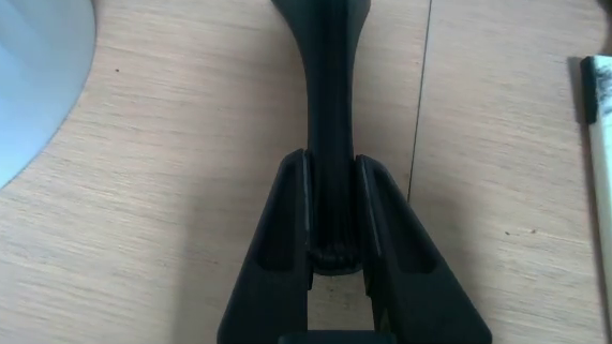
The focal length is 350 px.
Q: I want to know how far point column 247, row 204 is from the camera.
1: 228 mm
2: 342 mm
3: 514 mm
4: 152 mm
A: 4
Q: I want to know how far point column 609, row 274 is from the camera.
1: 52 mm
2: 219 mm
3: 84 mm
4: 136 mm
A: 4
Q: I want to know how far the black utensil @ column 324, row 57 is from the camera.
1: 138 mm
2: 235 mm
3: 81 mm
4: 402 mm
A: 1
Q: I want to know how far point column 74, row 138 is from the camera.
1: 112 mm
2: 157 mm
A: 2
Q: I want to know how far point column 95, row 233 is from the camera.
1: 147 mm
2: 282 mm
A: 1
Q: I want to know how far point column 546, row 111 is from the camera.
1: 656 mm
2: 159 mm
3: 323 mm
4: 1334 mm
A: 2
Q: Say the depth of point column 129, row 141.
1: 158 mm
2: 296 mm
A: 1
